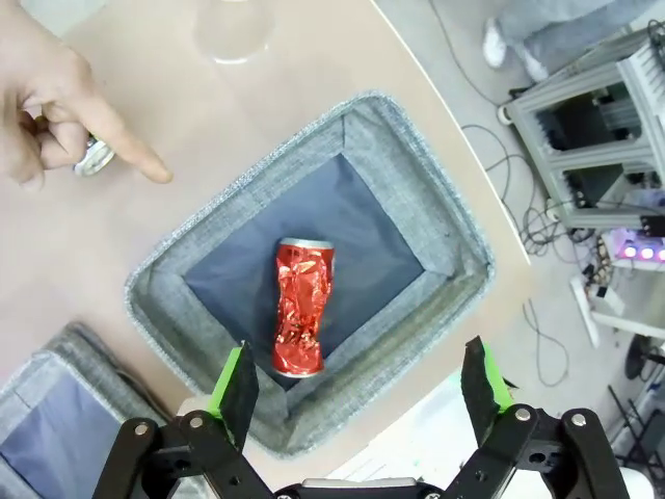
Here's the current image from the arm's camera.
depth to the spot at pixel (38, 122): 17.0 cm.
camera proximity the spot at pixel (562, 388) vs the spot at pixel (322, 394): The spot at pixel (322, 394).
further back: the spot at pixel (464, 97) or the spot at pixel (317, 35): The spot at pixel (464, 97).
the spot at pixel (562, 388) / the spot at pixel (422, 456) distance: 156.7 cm.
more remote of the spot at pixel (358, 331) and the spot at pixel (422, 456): The spot at pixel (422, 456).
